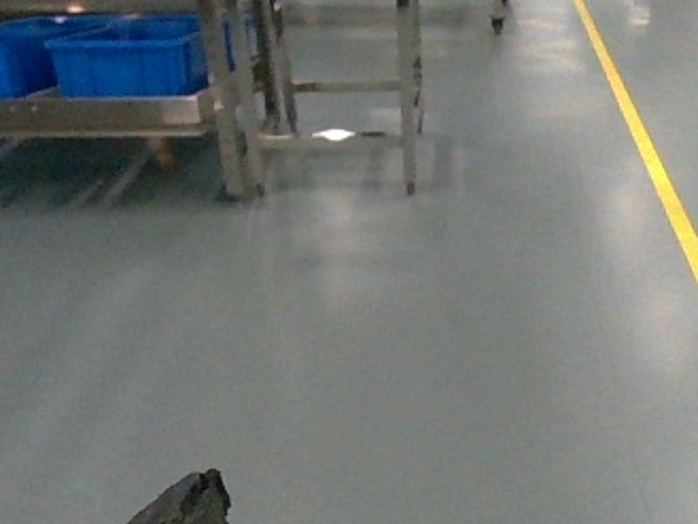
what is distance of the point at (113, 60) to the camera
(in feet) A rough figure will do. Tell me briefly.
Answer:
Estimated at 8 feet.
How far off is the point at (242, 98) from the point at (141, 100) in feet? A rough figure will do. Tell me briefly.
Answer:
1 foot or so.
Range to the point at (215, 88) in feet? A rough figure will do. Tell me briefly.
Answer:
I'd estimate 8 feet.
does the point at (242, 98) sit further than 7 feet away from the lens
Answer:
yes
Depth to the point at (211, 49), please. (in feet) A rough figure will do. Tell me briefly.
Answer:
It's about 8 feet away.
